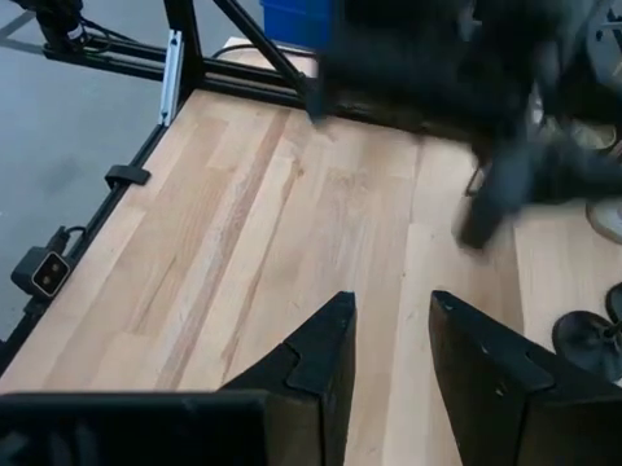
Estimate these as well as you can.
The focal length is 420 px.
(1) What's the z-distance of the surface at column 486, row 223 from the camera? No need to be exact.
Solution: 0.20 metres
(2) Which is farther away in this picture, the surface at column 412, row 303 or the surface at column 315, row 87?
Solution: the surface at column 412, row 303
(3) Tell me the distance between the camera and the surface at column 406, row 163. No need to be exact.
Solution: 0.71 metres
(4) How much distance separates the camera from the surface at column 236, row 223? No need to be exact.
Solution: 0.62 metres
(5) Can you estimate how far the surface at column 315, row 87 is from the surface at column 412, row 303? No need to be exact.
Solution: 0.36 metres
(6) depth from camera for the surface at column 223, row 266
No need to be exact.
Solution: 0.57 metres
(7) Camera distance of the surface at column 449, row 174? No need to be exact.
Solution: 0.70 metres
